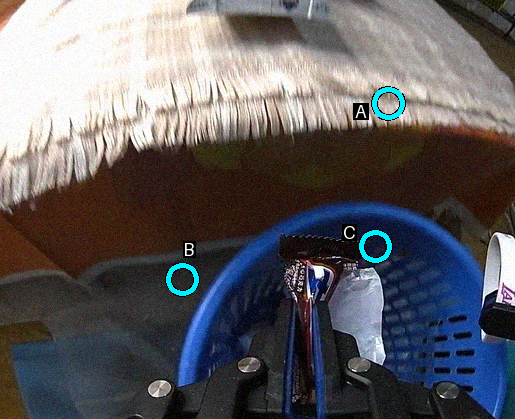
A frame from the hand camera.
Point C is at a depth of 22.0 centimeters.
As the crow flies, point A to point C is 11.6 centimeters.
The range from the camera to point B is 37.8 centimeters.
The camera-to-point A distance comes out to 16.5 centimeters.
